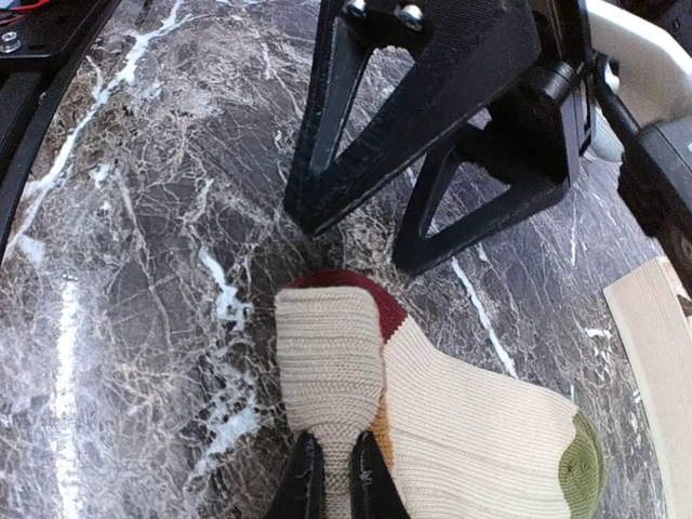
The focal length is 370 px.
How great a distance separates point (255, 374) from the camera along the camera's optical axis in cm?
11.4

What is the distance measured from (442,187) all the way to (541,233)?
124 mm

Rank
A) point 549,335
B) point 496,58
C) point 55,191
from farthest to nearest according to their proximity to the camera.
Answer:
point 549,335, point 55,191, point 496,58

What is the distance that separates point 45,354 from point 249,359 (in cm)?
6.7

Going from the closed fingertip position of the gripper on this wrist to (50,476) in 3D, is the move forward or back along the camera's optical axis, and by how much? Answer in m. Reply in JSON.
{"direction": "back", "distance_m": 0.023}

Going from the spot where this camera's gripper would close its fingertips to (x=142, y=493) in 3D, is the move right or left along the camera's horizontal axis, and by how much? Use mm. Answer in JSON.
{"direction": "left", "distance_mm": 55}

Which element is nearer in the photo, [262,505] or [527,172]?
[262,505]

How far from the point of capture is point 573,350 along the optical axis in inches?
7.26

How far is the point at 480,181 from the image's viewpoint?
23.0 cm

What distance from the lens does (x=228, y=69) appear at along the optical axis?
0.189 meters

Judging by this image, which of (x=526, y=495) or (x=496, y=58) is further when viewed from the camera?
(x=526, y=495)

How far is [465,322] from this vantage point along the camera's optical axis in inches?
6.31

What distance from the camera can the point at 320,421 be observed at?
0.088m

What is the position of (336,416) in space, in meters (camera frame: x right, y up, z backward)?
(0.000, -0.039, -0.087)

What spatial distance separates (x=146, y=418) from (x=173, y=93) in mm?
151

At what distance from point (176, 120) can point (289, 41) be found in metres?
0.127

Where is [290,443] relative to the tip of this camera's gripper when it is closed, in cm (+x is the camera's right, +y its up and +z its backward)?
(-1.4, -0.6, -1.2)

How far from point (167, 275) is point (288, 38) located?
0.205m

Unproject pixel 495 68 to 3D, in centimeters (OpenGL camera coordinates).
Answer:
(3.4, 4.0, -6.6)

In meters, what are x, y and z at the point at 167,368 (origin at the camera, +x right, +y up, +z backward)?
(-0.052, -0.033, -0.103)

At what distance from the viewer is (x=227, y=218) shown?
0.139 meters

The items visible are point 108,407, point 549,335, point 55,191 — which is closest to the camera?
point 108,407

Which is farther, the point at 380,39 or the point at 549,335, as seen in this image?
the point at 549,335

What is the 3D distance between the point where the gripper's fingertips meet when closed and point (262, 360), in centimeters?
3.9

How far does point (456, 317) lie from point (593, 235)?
0.713 feet

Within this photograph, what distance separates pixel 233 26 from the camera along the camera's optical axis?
8.58 inches

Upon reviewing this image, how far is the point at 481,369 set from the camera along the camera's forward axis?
144mm
